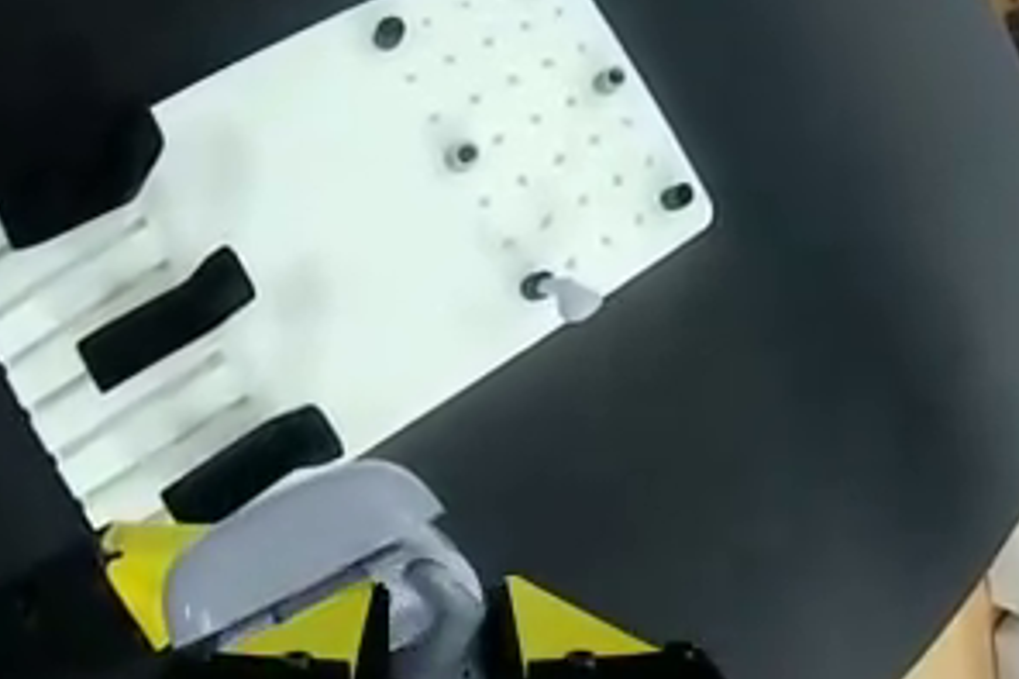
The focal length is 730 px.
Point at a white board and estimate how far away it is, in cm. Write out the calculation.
Position in the image: (311, 160)
Edges: (232, 67), (429, 411)
Size in the image = sqrt((429 - 232)**2 + (411 - 67)**2) = 396 px
Actual size ~ 15.8 cm
Distance from the camera = focal length * actual size / size in the image = 730 * 15.8 / 396 = 29.1 cm
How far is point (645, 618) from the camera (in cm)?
31.5
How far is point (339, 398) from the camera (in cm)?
27.5
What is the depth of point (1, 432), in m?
0.240
